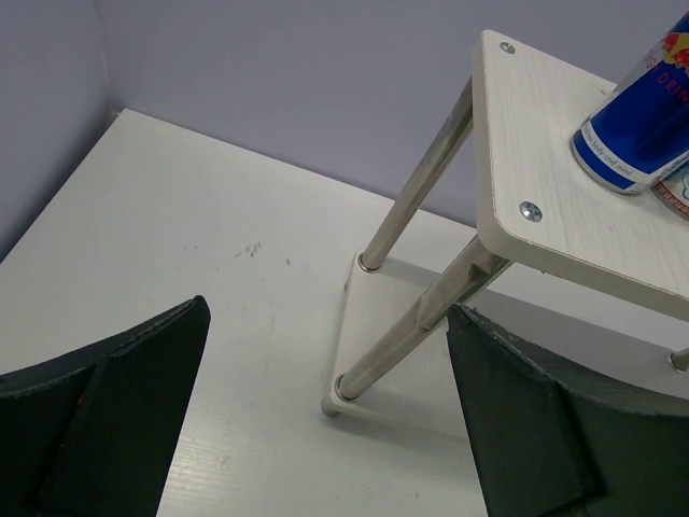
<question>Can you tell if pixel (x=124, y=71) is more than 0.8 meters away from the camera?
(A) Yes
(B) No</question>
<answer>B</answer>
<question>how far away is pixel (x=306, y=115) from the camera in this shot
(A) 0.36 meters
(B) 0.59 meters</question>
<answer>B</answer>
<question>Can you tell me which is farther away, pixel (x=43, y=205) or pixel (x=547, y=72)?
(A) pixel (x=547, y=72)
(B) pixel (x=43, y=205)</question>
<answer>B</answer>
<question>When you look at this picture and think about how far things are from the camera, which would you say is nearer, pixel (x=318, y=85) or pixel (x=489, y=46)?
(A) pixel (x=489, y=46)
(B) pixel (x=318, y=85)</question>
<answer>A</answer>
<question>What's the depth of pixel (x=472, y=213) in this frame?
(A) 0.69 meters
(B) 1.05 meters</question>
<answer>A</answer>
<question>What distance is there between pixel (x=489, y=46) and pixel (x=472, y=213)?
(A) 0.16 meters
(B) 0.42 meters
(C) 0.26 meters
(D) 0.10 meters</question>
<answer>B</answer>
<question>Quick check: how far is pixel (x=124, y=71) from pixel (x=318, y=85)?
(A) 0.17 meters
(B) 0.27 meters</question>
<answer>B</answer>
